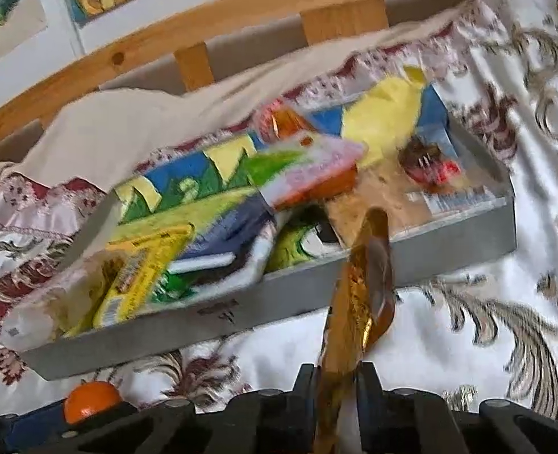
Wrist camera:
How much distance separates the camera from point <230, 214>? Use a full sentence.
Judging by eye, point <230, 214> is 11.4 inches from the camera.
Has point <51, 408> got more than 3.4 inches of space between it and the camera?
Yes.
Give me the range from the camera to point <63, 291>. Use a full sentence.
From the lens, point <63, 291> is about 10.3 inches away.
